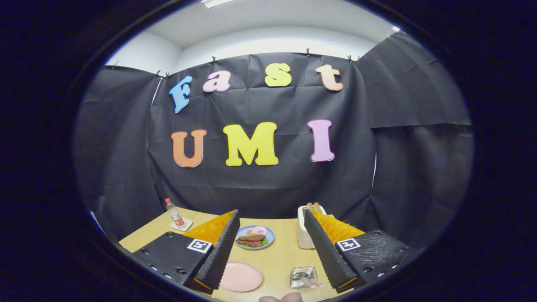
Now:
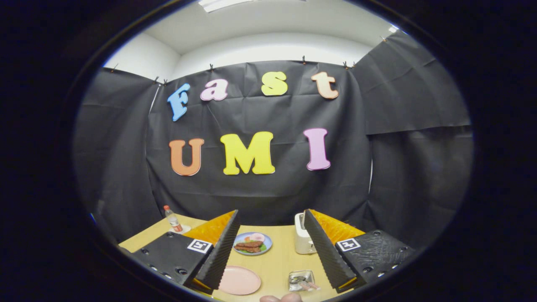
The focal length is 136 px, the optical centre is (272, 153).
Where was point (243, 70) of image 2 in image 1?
[246, 62]
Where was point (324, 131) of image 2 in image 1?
[329, 122]
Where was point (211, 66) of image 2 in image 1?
[214, 58]
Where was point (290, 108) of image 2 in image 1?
[294, 99]
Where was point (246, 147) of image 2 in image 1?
[249, 137]
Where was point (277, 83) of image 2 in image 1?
[280, 74]
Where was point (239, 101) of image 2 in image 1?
[242, 92]
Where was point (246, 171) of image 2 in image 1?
[248, 162]
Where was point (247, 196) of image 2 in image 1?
[249, 188]
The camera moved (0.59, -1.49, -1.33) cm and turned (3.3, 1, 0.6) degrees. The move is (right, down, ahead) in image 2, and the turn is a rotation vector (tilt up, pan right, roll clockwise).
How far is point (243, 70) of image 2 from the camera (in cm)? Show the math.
Match in image 1: (246, 62)
Lens distortion: too large to triangulate
Estimated depth ≈ 91.3 cm
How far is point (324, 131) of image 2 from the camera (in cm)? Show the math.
Match in image 1: (329, 122)
Lens distortion: too large to triangulate
Estimated depth ≈ 83.9 cm
